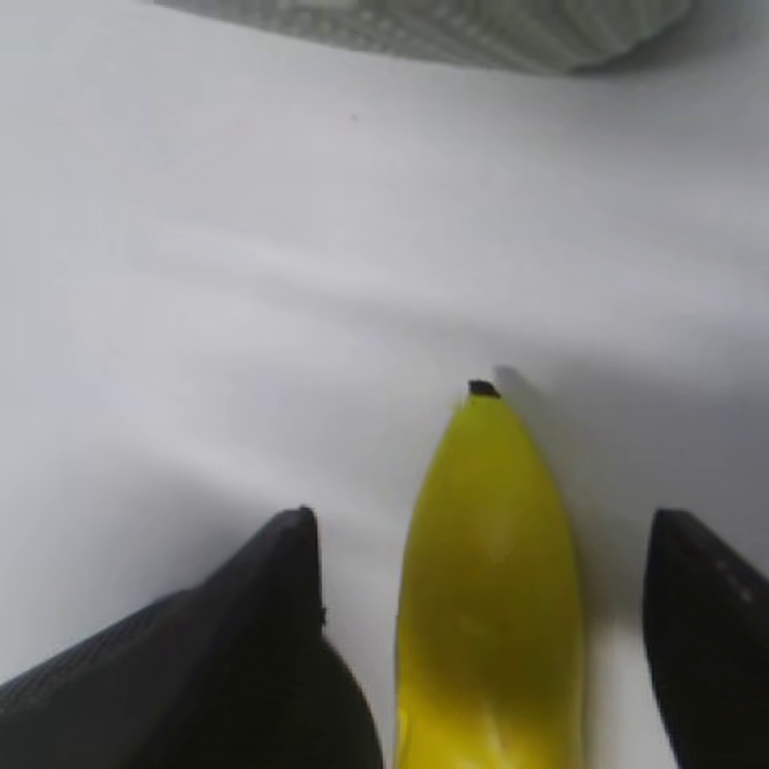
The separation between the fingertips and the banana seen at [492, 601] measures 0.012 meters.
